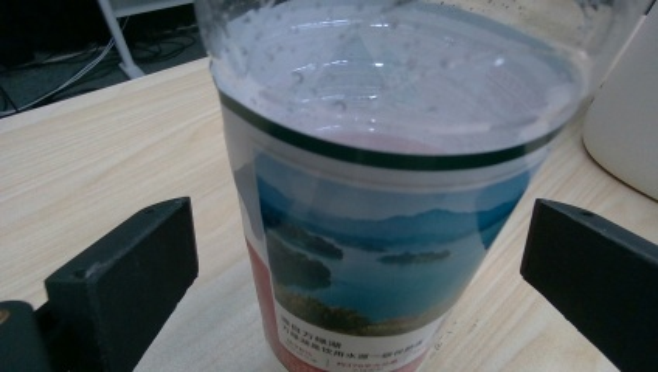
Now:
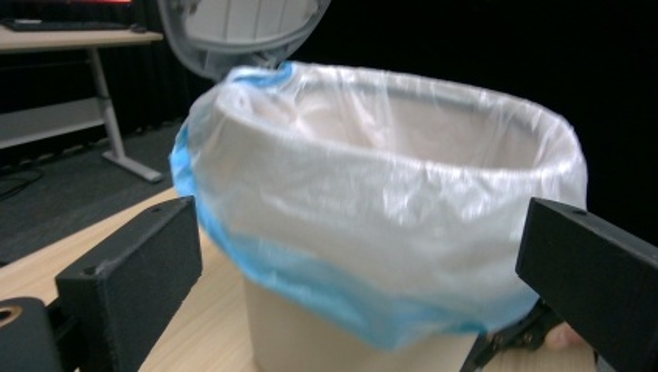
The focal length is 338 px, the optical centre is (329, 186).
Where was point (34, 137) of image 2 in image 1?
out of view
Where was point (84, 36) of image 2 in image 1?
out of view
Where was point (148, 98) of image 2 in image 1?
out of view
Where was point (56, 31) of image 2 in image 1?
out of view
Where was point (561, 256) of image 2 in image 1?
on the gripper
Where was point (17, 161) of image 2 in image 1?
[175, 27]
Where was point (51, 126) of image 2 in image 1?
out of view
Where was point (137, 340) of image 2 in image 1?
on the gripper
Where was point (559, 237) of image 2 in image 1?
on the gripper
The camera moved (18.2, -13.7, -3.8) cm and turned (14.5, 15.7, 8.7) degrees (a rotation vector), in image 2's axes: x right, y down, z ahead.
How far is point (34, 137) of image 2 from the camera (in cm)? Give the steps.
Match in image 1: out of view, so can't triangulate
Depth by eye ≈ 163.6 cm
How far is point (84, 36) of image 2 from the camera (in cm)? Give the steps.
Match in image 1: out of view, so can't triangulate
Depth by eye ≈ 142.0 cm
